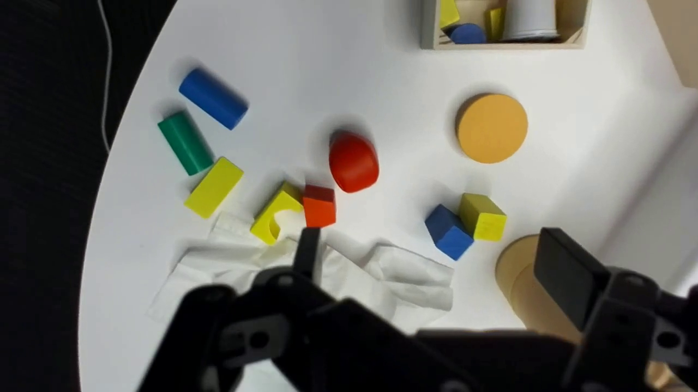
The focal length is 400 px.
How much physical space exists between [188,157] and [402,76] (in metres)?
0.23

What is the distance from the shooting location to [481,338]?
3.73 inches

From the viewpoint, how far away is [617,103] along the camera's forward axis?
0.42 m

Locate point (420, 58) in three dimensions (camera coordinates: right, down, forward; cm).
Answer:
(6.9, -14.1, 40.3)

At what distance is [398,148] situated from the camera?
435 mm

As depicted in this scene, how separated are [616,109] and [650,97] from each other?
0.118 ft

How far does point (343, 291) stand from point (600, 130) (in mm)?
330

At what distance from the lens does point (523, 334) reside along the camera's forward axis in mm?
98

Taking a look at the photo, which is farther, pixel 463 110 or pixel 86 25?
pixel 86 25

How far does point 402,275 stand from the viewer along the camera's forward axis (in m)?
0.48

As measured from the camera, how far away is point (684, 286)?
38.3 cm

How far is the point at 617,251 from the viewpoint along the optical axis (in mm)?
472

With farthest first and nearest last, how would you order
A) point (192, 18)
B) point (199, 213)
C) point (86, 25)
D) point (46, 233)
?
point (46, 233) > point (86, 25) > point (199, 213) > point (192, 18)

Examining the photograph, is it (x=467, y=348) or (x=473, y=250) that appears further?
(x=473, y=250)

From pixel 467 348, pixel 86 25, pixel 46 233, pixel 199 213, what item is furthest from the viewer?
pixel 46 233

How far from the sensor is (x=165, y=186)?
440mm

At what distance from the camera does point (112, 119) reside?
1.20 metres

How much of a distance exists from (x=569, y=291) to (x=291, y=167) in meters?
0.34

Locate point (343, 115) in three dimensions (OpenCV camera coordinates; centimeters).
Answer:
(-0.9, -8.7, 42.1)

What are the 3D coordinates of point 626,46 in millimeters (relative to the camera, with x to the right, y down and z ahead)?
(277, -154, 404)

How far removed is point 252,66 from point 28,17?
1.11 metres

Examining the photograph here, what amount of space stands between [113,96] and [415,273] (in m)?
1.11

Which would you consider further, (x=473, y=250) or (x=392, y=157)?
(x=473, y=250)
